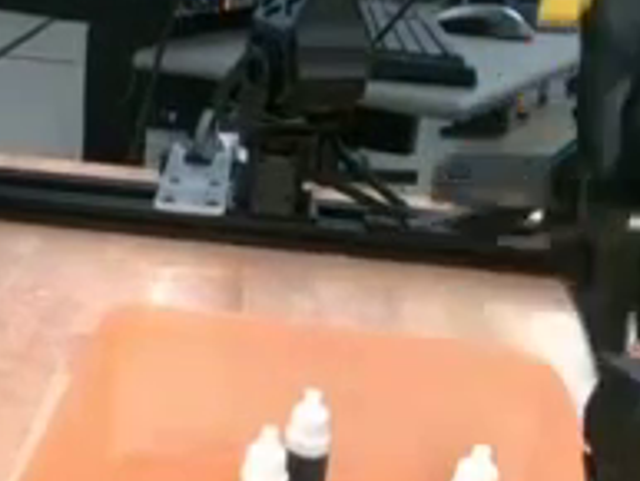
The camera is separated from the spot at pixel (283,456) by 42.1 cm.
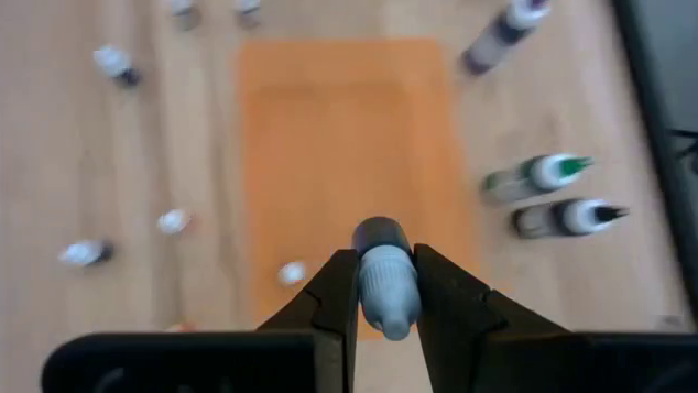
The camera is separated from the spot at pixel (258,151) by 34.1 cm.
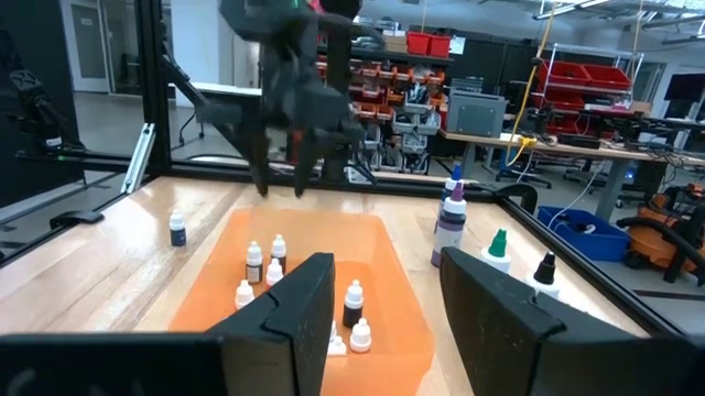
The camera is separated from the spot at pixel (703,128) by 319.6 cm.
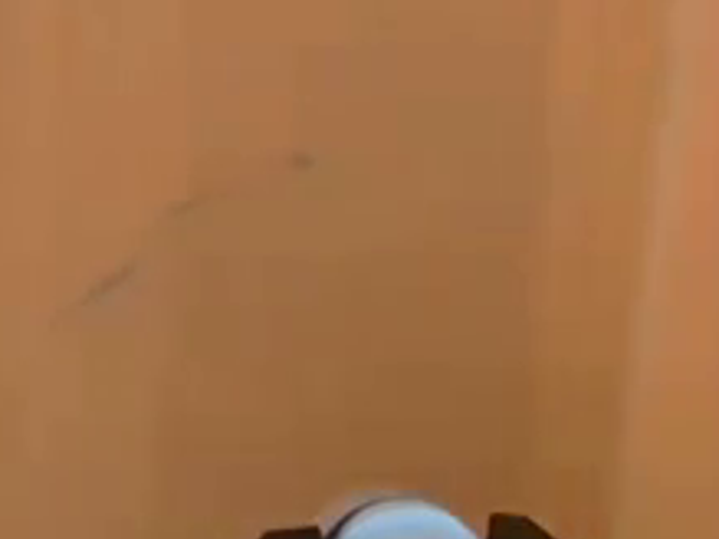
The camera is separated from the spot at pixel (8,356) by 13.5 cm.
